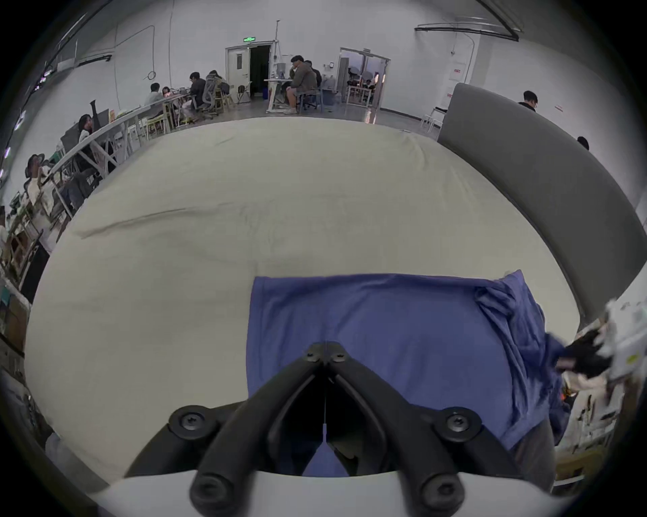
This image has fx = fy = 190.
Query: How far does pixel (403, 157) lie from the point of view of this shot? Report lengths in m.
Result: approx. 0.630 m
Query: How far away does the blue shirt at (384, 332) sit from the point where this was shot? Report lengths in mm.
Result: approx. 221 mm
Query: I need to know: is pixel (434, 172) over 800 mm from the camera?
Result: no
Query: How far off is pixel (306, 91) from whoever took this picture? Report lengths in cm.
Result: approx. 272.2 cm
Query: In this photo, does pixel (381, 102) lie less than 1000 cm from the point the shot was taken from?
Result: yes
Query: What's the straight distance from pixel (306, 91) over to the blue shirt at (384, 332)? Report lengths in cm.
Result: approx. 413.9 cm
